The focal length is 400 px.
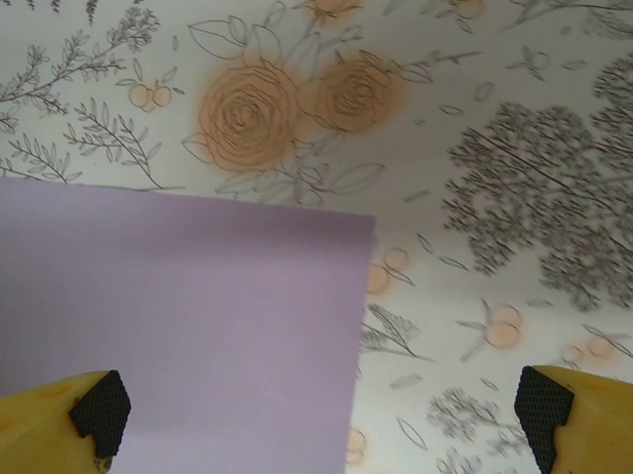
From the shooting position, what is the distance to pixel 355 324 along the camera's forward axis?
0.147m

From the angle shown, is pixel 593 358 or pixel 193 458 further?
pixel 193 458

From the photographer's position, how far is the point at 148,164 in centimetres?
16.3

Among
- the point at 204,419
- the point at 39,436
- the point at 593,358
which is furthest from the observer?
the point at 204,419

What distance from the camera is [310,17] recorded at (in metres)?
0.149

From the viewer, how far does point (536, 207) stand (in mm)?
134

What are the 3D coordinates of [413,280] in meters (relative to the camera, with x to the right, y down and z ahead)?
(0.035, 0.016, 0.142)

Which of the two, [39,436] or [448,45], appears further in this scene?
[448,45]

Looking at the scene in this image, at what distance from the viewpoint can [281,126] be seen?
0.151 meters

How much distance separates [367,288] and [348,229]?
2.3 cm

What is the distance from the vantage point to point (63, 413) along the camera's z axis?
0.234 feet

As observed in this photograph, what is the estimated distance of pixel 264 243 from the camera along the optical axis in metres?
0.153

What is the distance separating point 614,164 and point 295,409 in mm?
140

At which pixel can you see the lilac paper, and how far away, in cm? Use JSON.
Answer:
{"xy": [171, 318], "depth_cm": 16.1}

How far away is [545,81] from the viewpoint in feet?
0.438

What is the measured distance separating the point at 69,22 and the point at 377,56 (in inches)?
5.24

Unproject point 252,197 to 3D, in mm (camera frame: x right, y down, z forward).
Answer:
(-24, -15, 154)

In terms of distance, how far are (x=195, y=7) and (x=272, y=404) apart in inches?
6.25
